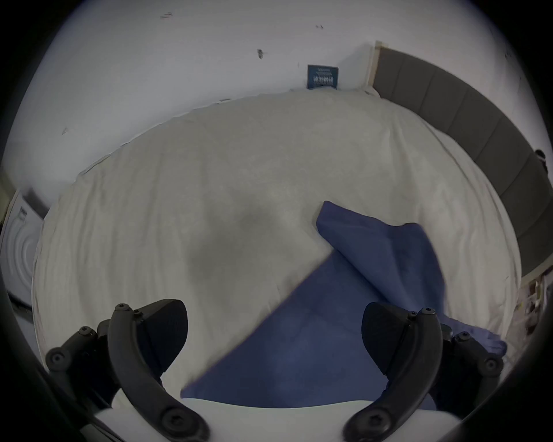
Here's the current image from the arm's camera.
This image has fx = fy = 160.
Query: Judge whether the point at (134, 207) lies more than 10 centimetres away from the camera.
Result: yes
Query: Which of the two, the point at (385, 297) or the point at (306, 337), is further from the camera?
Result: the point at (385, 297)
Query: How much depth separates the point at (360, 347) from the point at (183, 286)?
Result: about 4.5 centimetres
Query: Report the depth value at the point at (253, 333).
Result: about 13.2 centimetres
Query: How far into the scene is the point at (298, 312), counting from the camera?
Result: about 13.6 centimetres
Query: How far is the point at (306, 337) located from the point at (253, 333)?
Result: about 5.0 centimetres
Query: From the point at (385, 297), how far is the point at (360, 347)?
Result: about 6.1 centimetres
Query: Please give distance of the point at (183, 286) from the point at (298, 312).
Result: about 12.8 centimetres
